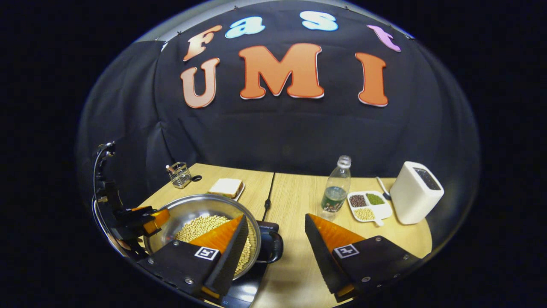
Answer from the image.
**Which object lies further away from the lens, pixel column 257, row 171 or pixel column 319, row 72?**
Pixel column 257, row 171

**How far off is the counter near column 295, row 188 from pixel column 319, row 72? [m]**
0.551 m

**Depth of the counter near column 295, row 188 from the viewer? [m]**
0.522 m

